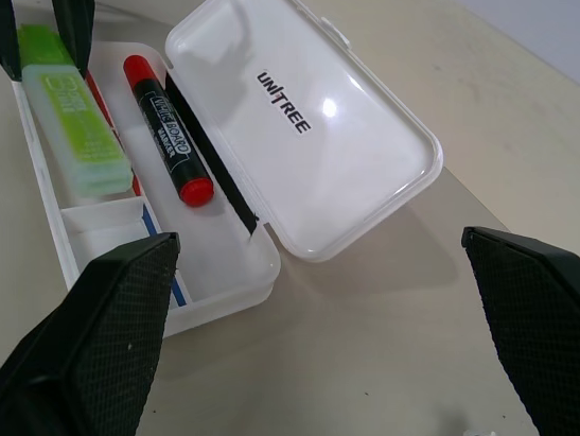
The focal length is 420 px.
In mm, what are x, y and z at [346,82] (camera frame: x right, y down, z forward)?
(30, -71, 217)

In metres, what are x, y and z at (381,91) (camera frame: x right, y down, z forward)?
(0.046, -0.063, 0.208)

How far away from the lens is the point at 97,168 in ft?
0.57

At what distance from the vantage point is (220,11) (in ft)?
0.86

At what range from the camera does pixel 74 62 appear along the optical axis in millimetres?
209

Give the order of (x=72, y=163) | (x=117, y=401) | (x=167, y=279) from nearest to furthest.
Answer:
(x=117, y=401) → (x=167, y=279) → (x=72, y=163)

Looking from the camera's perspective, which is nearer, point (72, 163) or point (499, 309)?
point (499, 309)

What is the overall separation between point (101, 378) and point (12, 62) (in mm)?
187

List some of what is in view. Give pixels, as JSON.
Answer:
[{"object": "tray", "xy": [226, 278]}]

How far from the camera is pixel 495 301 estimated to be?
0.09 meters

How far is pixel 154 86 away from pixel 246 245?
0.400 feet

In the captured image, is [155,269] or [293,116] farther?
[293,116]

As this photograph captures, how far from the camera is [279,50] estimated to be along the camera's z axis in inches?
9.51

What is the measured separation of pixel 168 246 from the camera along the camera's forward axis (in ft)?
0.31

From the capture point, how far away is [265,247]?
21.4cm

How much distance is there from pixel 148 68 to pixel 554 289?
0.889 ft

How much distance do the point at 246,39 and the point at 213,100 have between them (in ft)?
0.14

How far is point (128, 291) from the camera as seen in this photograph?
2.84 inches
